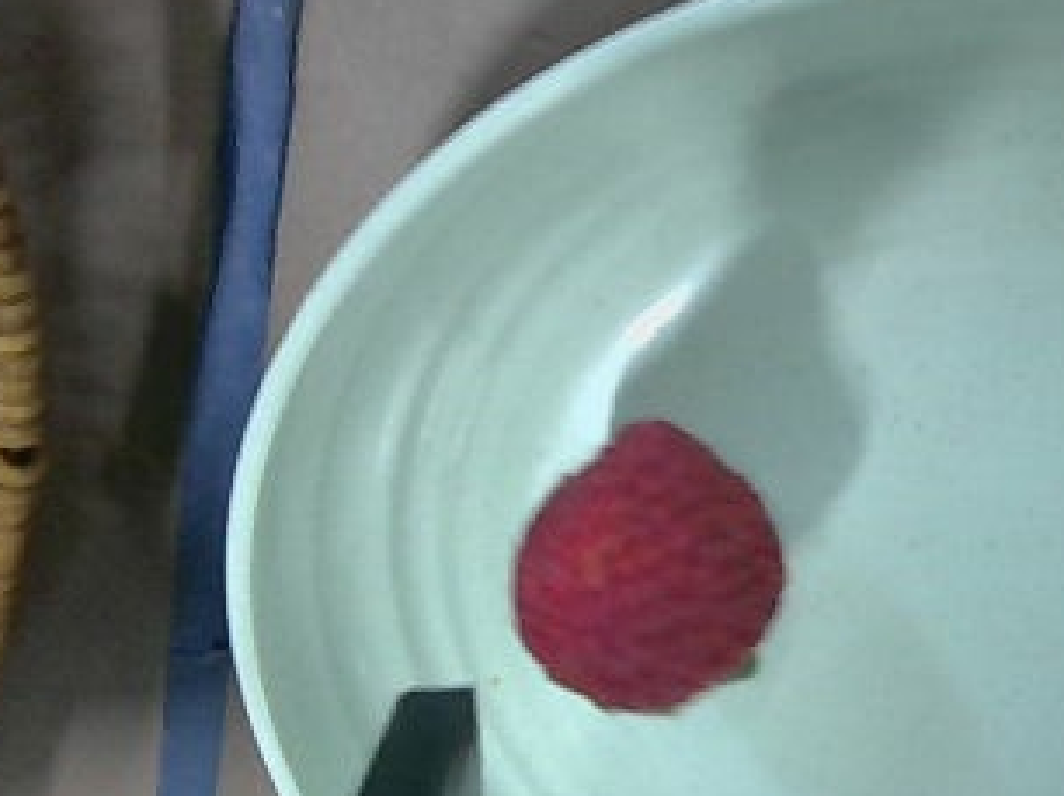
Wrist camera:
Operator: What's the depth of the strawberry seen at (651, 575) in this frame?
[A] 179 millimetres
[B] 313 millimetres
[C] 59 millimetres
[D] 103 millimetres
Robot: [A]
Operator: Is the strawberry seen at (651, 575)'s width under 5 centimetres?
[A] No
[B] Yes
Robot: [B]
